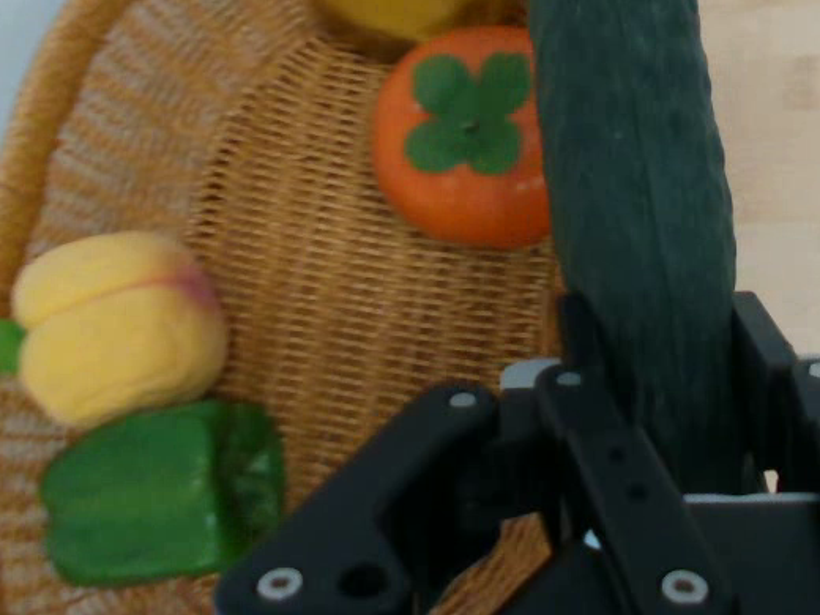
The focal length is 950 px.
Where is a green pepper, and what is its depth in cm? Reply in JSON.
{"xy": [149, 494], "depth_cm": 33.8}
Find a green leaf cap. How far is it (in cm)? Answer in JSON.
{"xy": [464, 145], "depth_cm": 34.5}
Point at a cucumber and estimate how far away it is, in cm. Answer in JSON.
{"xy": [631, 178], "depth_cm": 17.8}
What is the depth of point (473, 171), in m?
0.341
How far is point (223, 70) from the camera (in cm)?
44.9
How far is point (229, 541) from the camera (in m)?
0.337
